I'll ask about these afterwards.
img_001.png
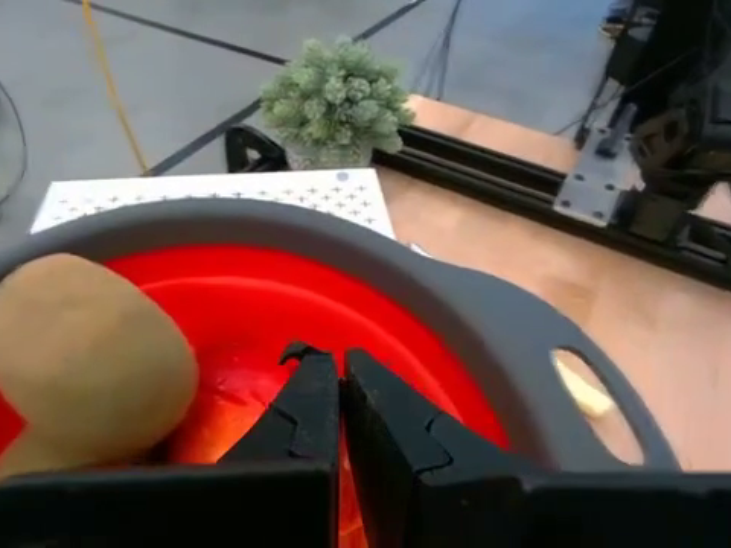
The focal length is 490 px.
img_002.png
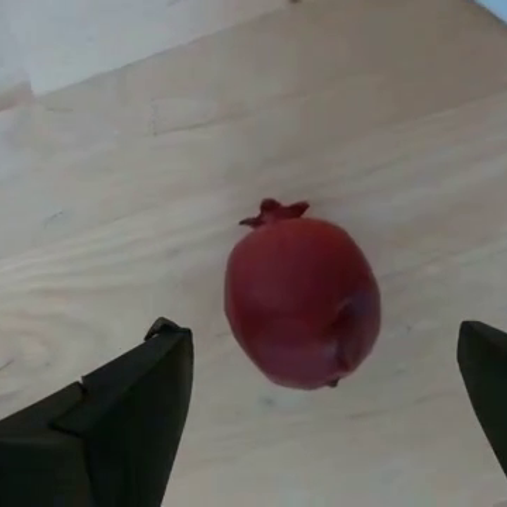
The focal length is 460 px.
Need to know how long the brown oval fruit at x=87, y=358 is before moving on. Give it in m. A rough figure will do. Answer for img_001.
0.06 meters
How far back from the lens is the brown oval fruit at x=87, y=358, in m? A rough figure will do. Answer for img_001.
0.12 meters
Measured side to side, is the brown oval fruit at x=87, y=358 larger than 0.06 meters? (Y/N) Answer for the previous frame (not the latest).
N
